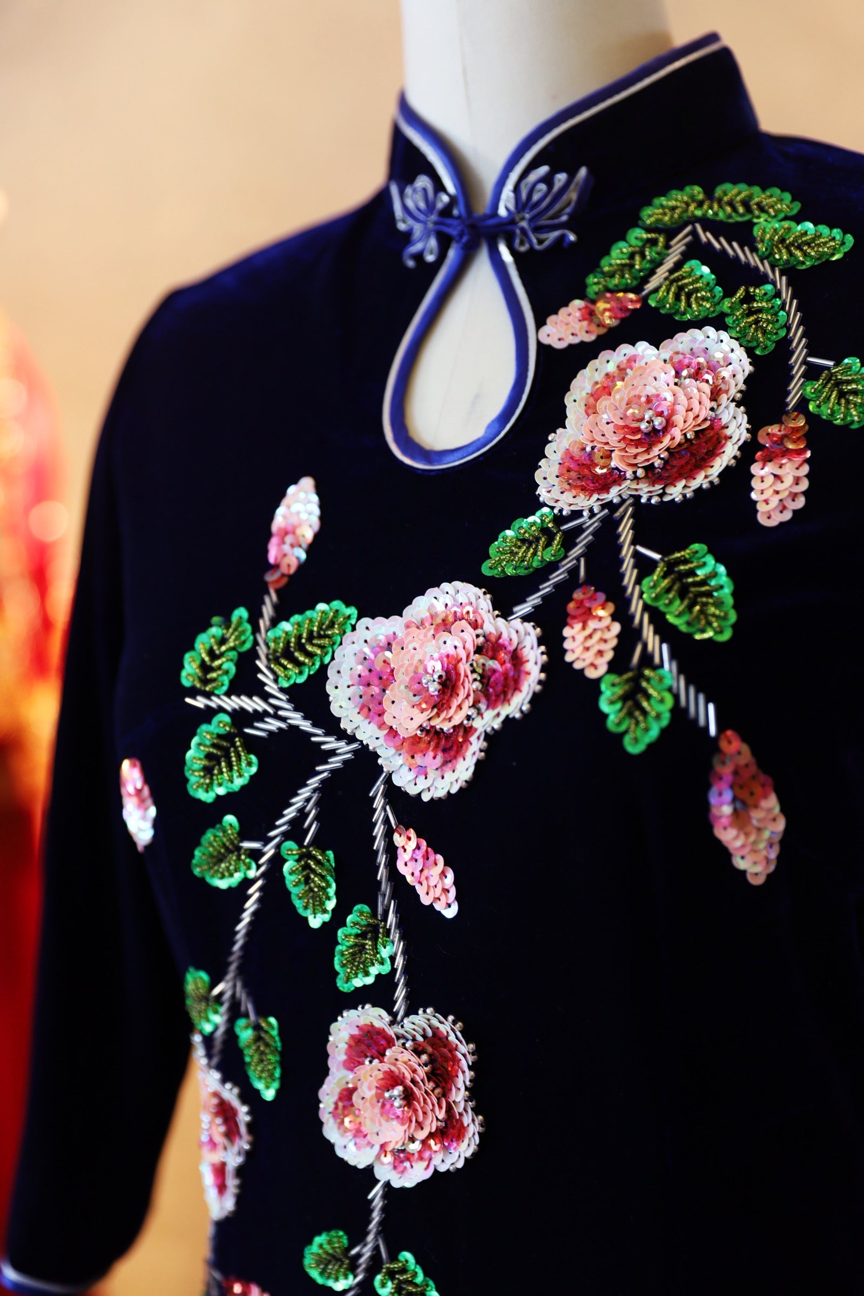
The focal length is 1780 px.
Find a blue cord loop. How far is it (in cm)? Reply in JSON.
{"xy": [517, 221], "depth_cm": 67.8}
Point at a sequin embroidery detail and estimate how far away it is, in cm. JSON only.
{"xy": [648, 422], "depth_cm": 61.8}
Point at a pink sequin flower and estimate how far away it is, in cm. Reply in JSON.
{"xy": [433, 684], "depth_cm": 62.0}
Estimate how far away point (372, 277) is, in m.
0.73
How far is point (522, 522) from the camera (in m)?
0.62
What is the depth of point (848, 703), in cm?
59.5
